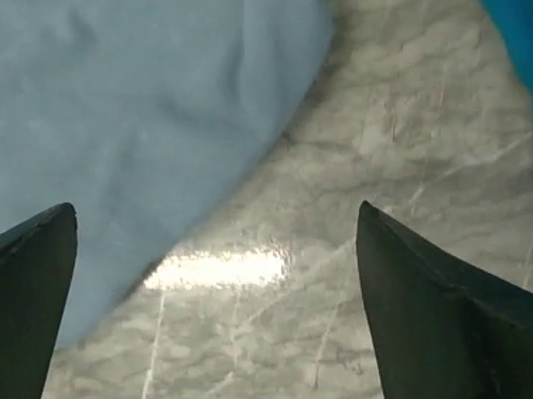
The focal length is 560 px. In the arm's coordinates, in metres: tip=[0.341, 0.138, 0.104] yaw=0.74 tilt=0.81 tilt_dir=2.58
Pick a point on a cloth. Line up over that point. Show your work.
Cloth: at (106, 65)
Where the gripper would land: (282, 173)
Error right in the picture ≈ -0.063 m
Error up in the picture ≈ 0.045 m
Picture right, in the arm's axes = (cos(yaw), sin(yaw)) = (cos(0.74), sin(0.74)) = (0.738, 0.674)
Picture up, in the arm's axes = (-sin(yaw), cos(yaw)) = (-0.674, 0.738)
Move = error right × picture right + error up × picture up = -0.063 × (0.738, 0.674) + 0.045 × (-0.674, 0.738) = (-0.077, -0.009) m
Goal = tip + move = (0.341, 0.138) + (-0.077, -0.009) = (0.264, 0.129) m
Length of the move = √((-0.077)² + (-0.009)²) = 0.078 m
Lined up before moving (within 0.02 m)? 0.078 ≥ 0.02, so no
